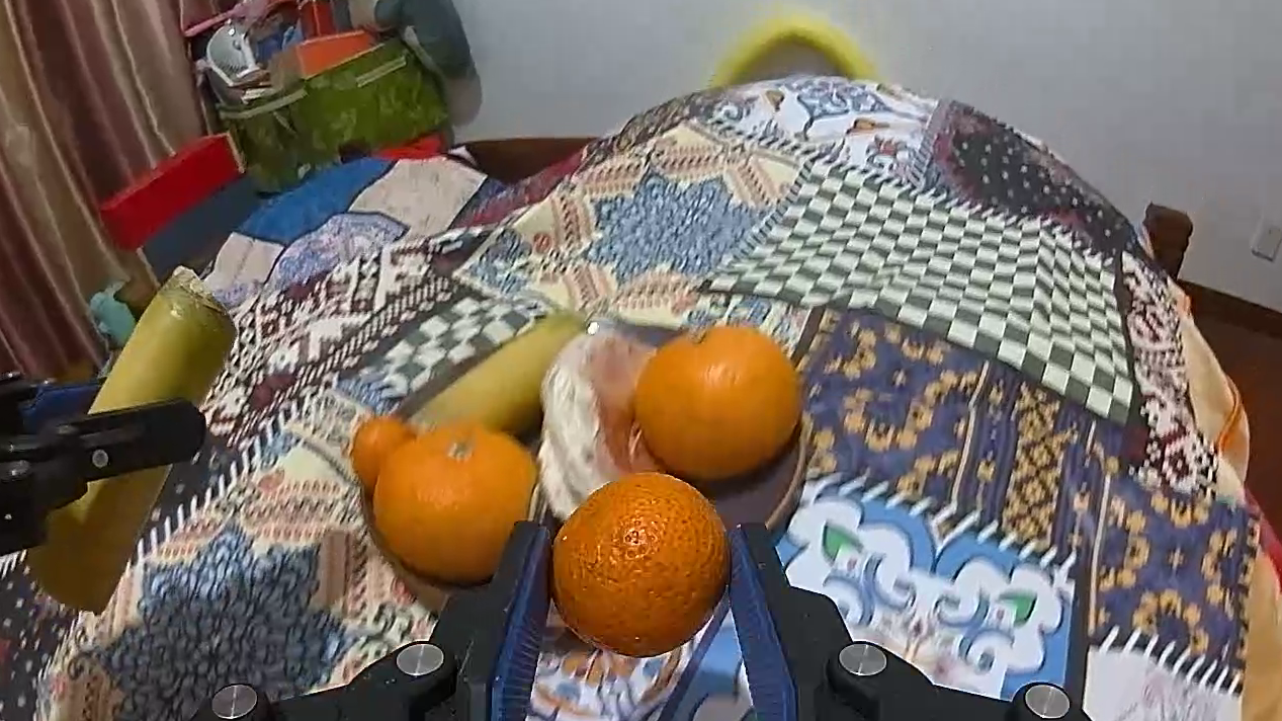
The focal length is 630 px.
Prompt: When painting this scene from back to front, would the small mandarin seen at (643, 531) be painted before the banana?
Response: No.

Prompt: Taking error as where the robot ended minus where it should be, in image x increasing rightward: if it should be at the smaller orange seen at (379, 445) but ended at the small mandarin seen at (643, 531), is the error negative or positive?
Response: Positive.

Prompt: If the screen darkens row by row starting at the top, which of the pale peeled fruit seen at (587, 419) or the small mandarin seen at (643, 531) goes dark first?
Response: The pale peeled fruit.

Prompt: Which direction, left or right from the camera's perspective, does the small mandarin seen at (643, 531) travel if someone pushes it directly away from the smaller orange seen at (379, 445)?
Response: Right.

